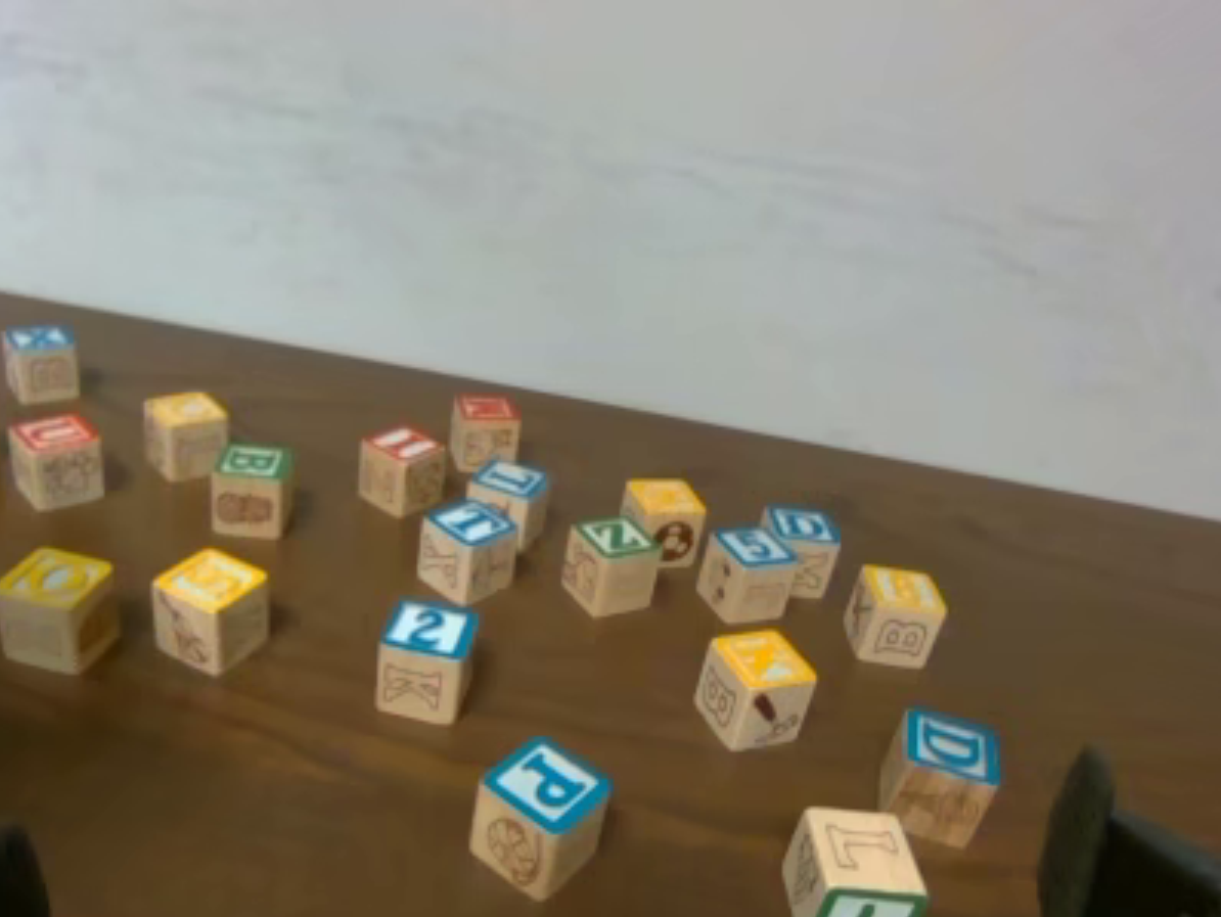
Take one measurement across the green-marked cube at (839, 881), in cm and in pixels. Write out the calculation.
True size: about 4.2 cm
Opposite edges: (783, 878), (924, 888)
Size in pixels = sqrt((924 - 783)^2 + (888 - 878)^2) = 141 px
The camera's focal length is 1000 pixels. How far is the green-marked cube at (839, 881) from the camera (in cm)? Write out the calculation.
Distance = focal length * true size / size in pixels = 1000 * 4.2 / 141 = 29.8 cm
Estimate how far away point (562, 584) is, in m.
0.445
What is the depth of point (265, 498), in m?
0.431
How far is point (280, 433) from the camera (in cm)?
52.8
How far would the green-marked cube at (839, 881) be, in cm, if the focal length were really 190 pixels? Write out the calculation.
Distance = focal length * true size / size in pixels = 190 * 4.2 / 141 = 5.7 cm
